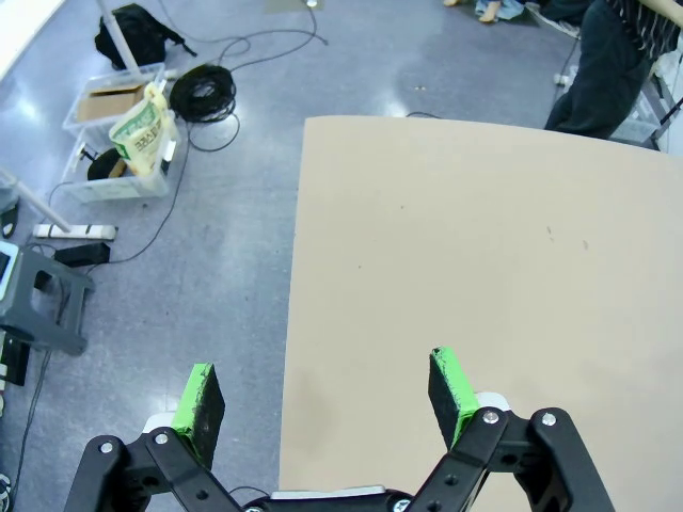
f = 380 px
Checking: how far is point (67, 357) from my camera right now? (in feet) 4.3
Quick one: depth of the floor located at (192, 277)? (in feet) 4.7
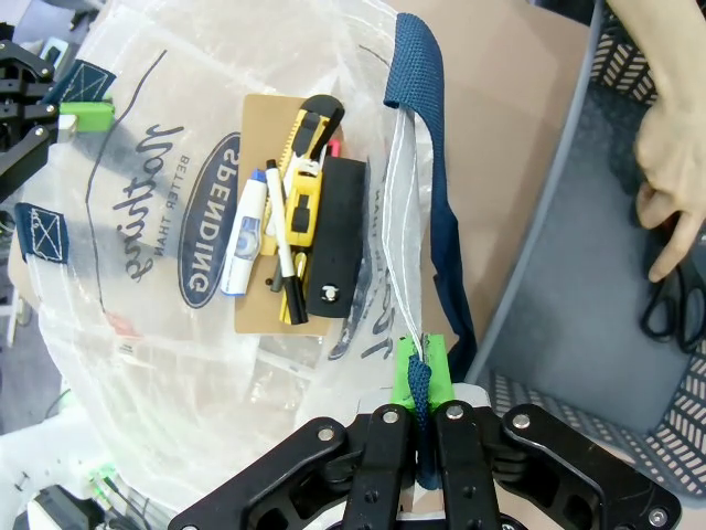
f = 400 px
Checking: how far is the black block located at (337, 226) from my camera right now? (in feet) 0.7
Quick one: depth of point (487, 64)? (in feet) 1.1
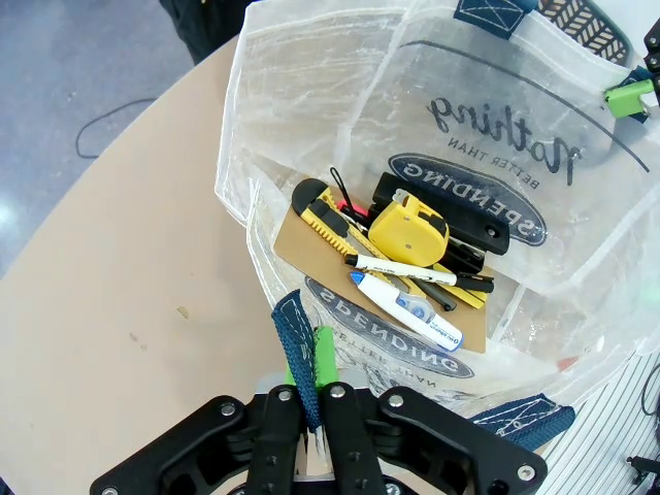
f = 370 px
Checking: how far is the yellow tape measure located at (407, 230) from my camera right now? (in feet) 0.7
Quick one: depth of the white-blue pen-like tube located at (415, 307)? (in feet) 0.7
